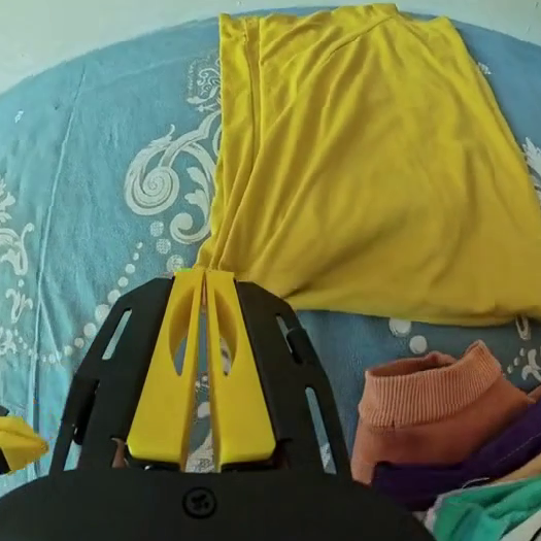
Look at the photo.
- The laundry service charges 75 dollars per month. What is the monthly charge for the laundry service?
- 75 dollars
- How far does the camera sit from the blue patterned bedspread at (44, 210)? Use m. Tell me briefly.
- I'd say 0.300 m.
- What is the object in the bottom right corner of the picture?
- A pile of colourful clothes
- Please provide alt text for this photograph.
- A black and yellow gripper reaches towards a yellow garment laid on a blue patterned cloth.
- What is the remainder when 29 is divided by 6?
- Five
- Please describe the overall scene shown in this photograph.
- A gripper with yellow fingers and black sides extends over a blue cloth decorated with pale scrolls and dots. A yellow garment lies spread out ahead of it, with its fabric somewhat creased. Further clothing in several colours, including orange, purple and green, is heaped to the right.
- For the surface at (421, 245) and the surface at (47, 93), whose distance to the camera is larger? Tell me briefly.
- The surface at (47, 93) is the farther one.
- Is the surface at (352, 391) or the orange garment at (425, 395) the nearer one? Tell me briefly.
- The orange garment at (425, 395) is nearer the lens.
